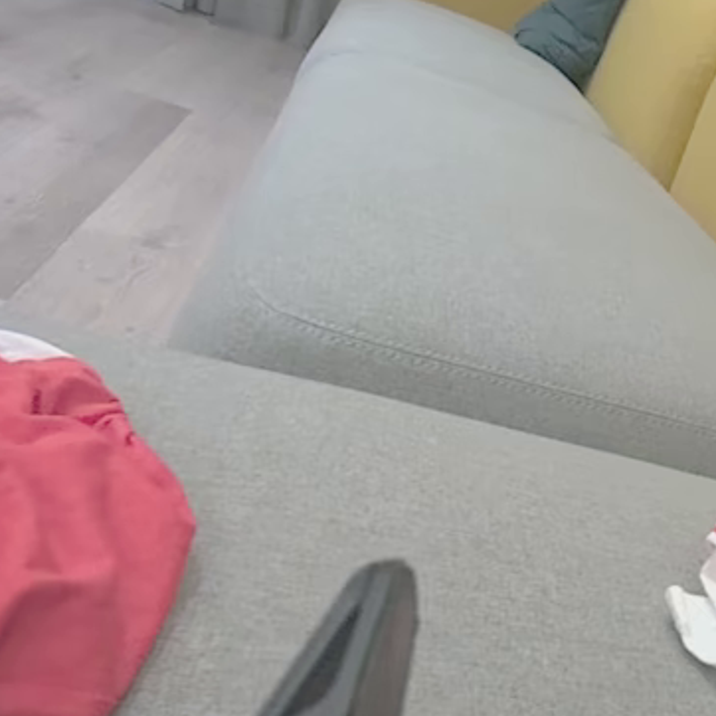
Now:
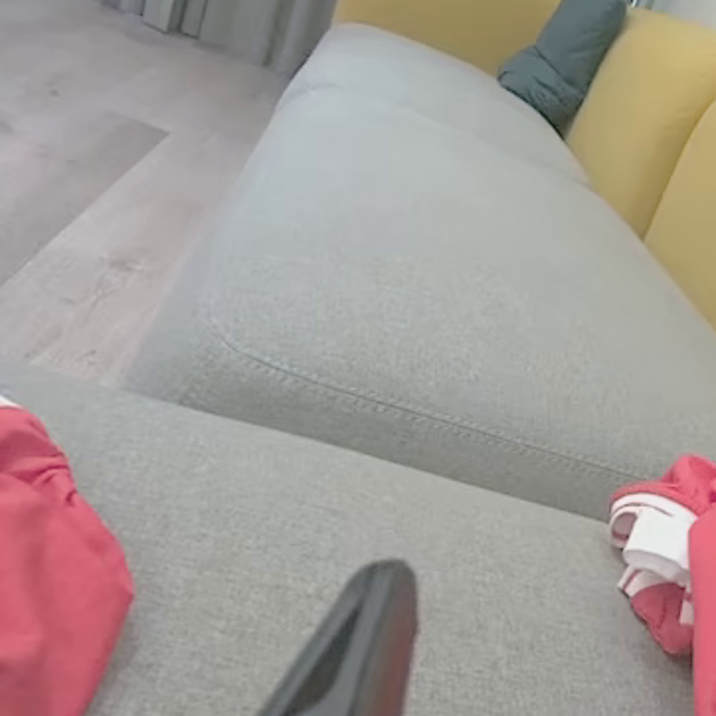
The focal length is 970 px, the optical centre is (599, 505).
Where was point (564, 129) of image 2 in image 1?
[584, 83]
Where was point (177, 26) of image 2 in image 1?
[192, 5]
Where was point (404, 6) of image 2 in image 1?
out of view
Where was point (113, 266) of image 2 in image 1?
[146, 244]
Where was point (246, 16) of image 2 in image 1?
out of view
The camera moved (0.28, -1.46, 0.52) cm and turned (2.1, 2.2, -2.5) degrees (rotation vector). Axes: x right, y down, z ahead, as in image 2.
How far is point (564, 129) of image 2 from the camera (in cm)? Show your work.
In image 1: (584, 83)
Lens distortion: small
Corrected for the turn = (584, 83) rotated by (-2.1, -2.2, 2.5) degrees = (565, 123)
Disparity in y = 123 - 129 = -6 px, too small to triangulate
Depth by eye ≈ 236.4 cm
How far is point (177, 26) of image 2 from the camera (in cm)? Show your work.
In image 1: (192, 5)
Lens distortion: too large to triangulate
Depth by eye ≈ 325.6 cm
